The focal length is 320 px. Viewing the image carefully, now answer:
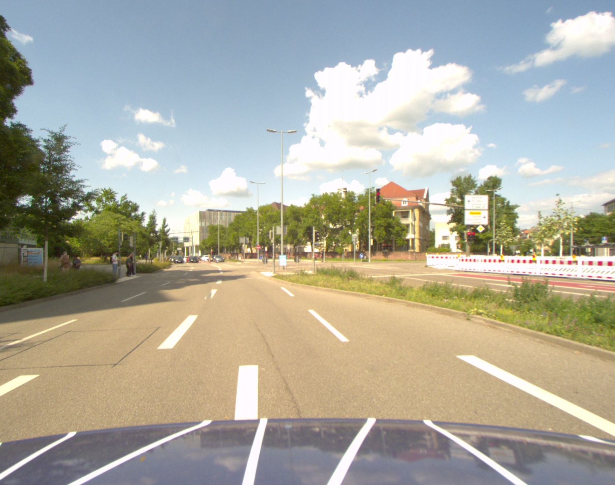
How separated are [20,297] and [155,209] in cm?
2280

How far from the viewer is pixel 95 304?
1042 cm

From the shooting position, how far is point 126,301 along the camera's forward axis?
442 inches

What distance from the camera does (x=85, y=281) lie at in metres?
13.7

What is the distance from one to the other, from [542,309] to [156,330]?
8216 mm

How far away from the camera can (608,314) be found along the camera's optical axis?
6.44m

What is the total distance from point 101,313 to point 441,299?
390 inches

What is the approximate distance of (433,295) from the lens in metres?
9.41

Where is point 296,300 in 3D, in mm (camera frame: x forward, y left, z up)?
(11046, 457, -2026)

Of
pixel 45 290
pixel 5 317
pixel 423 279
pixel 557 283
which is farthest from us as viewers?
pixel 423 279

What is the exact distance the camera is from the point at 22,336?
20.2 ft

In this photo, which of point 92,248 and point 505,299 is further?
point 92,248

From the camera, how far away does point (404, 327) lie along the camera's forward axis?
276 inches

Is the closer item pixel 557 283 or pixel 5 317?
pixel 5 317

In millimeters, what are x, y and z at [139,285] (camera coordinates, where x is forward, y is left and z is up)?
(17162, 9768, -2466)

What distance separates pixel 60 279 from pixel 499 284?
66.5ft

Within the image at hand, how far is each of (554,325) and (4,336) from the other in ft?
37.2

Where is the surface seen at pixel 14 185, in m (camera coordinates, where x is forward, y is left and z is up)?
(13.21, 13.67, 2.68)

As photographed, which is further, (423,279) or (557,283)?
(423,279)

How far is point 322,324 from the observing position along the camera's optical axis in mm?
7269

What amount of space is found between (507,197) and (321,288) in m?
86.1

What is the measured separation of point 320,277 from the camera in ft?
62.1

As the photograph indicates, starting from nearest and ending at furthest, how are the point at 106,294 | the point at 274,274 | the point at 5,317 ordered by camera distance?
the point at 5,317 → the point at 106,294 → the point at 274,274
